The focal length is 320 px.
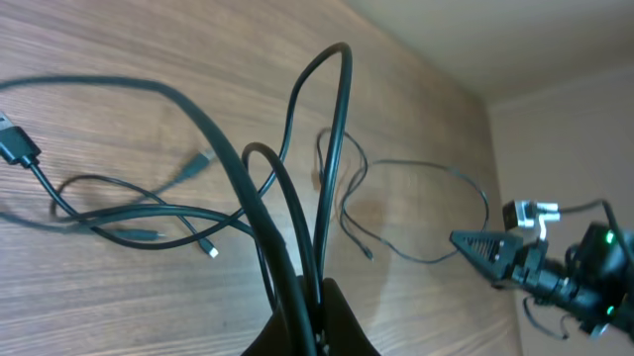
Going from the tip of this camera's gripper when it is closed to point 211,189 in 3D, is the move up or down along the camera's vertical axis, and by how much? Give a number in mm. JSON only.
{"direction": "up", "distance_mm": 23}

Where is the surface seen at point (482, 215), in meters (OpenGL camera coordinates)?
(0.425, -0.093, -0.823)

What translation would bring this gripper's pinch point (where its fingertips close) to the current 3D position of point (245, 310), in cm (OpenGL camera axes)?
(-7.6, -10.5, -24.4)

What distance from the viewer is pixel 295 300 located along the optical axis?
2.44 inches

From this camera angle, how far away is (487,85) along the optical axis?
872mm

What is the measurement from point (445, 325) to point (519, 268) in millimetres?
265

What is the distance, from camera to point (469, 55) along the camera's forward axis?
75.0 centimetres

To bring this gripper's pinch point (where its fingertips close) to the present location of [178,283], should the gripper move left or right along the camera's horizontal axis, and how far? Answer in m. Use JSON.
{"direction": "left", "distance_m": 0.129}

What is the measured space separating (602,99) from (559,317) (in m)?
0.569

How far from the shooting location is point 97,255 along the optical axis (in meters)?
0.260

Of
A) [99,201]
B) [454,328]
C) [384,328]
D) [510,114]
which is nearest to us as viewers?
[99,201]

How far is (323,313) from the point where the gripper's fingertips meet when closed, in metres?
0.026

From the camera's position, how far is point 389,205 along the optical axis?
550 millimetres

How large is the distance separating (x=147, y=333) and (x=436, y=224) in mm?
540

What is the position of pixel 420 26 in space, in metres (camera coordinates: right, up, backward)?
(0.210, 0.312, -0.651)

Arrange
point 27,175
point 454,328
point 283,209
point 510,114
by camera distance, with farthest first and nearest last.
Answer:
1. point 510,114
2. point 454,328
3. point 283,209
4. point 27,175

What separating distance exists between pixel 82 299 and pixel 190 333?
0.316ft

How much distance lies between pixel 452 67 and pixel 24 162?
2.721ft

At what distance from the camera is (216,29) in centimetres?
37.7

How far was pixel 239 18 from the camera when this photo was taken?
0.402 meters

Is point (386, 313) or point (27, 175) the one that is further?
point (386, 313)

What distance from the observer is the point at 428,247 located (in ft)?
2.007

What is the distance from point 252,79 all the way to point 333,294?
0.364m

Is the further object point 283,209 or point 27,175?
point 283,209

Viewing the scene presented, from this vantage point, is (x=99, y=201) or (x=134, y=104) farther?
(x=134, y=104)

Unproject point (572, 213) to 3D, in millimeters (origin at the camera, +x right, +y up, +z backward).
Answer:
(652, -87, -814)

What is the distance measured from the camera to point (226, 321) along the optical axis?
32.3 centimetres
